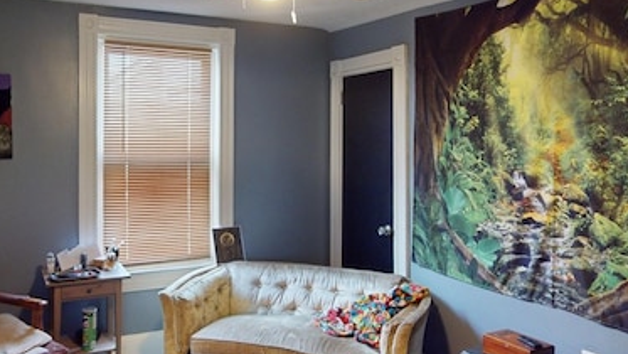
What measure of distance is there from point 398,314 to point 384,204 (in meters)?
1.03

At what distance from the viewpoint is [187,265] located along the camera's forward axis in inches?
155

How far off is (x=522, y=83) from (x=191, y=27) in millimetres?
2122

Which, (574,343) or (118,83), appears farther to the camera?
(118,83)

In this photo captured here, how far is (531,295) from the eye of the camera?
2935 millimetres

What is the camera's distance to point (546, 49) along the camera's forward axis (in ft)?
9.18

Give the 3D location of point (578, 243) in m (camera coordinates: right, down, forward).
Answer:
(1.19, 0.30, 2.70)

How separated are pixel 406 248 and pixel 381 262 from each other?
1.06 feet

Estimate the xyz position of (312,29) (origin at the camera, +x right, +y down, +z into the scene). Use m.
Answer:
(-0.02, -1.10, 4.24)

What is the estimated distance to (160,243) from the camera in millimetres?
3854

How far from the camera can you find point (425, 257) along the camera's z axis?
11.7ft

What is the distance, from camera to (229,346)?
120 inches

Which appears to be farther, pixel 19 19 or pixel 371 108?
pixel 371 108

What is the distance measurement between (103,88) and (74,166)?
0.53 m

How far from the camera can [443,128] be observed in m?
3.38

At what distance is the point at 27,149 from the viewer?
335 cm

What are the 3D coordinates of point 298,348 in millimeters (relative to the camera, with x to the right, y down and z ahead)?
(-83, 869, 2984)

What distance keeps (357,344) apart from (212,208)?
152cm

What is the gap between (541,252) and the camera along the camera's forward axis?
2.87 metres

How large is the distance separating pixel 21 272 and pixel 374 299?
2087 millimetres

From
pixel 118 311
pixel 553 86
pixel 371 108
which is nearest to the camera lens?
pixel 553 86

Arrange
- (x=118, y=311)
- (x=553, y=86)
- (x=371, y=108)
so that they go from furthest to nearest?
(x=371, y=108), (x=118, y=311), (x=553, y=86)
